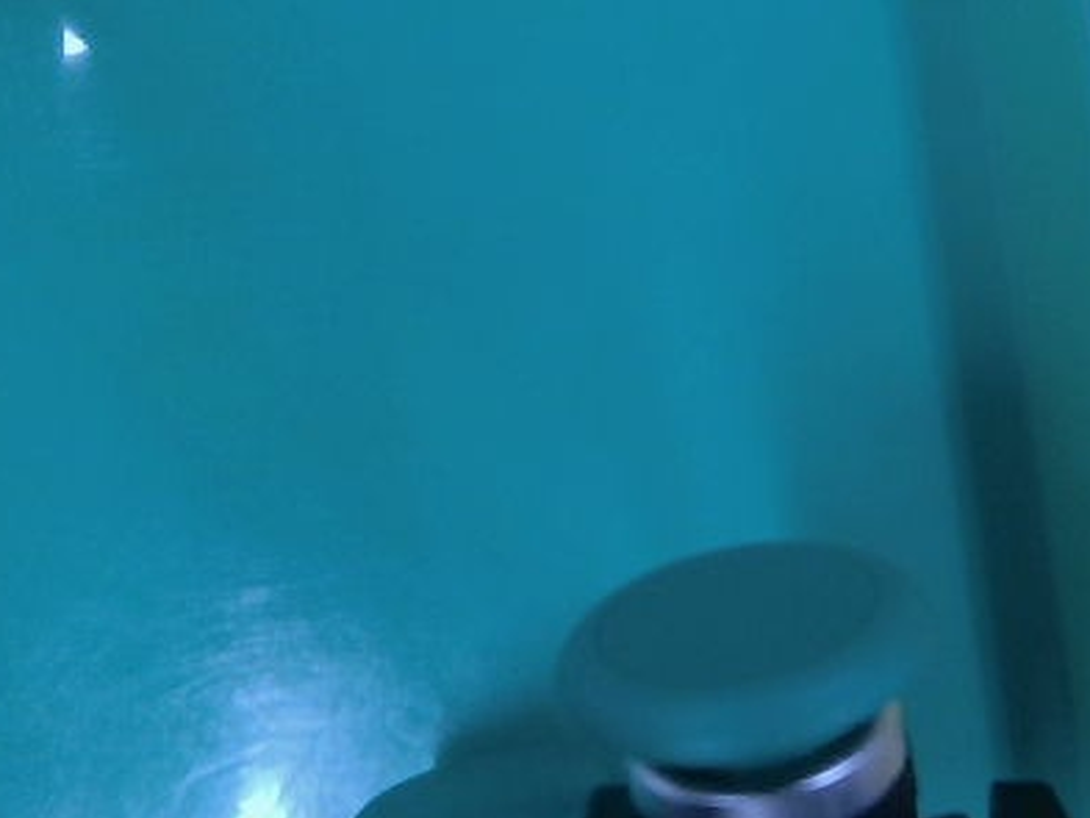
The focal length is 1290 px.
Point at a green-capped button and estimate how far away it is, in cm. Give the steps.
Pixel: (739, 658)
Edge pixels: (561, 657), (911, 657)
Size in the image = 911 - 561 = 350 px
Actual size: about 4.0 cm
Distance = focal length * actual size / size in the image = 1290 * 4.0 / 350 = 14.7 cm
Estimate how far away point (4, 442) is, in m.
0.221
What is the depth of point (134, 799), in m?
0.216
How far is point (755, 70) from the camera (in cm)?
21.7
